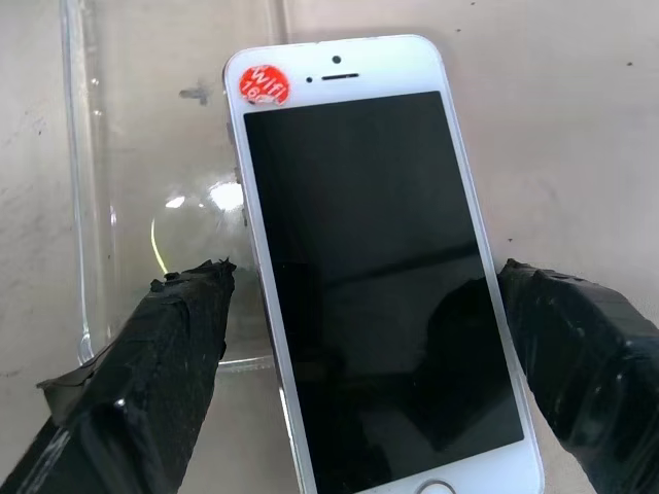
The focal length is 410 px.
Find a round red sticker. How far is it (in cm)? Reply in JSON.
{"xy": [264, 82], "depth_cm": 9.7}
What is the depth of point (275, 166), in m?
0.095
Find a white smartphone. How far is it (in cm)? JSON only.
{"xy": [374, 143], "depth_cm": 10.1}
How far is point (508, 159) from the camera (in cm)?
11.3
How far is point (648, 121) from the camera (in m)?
0.111
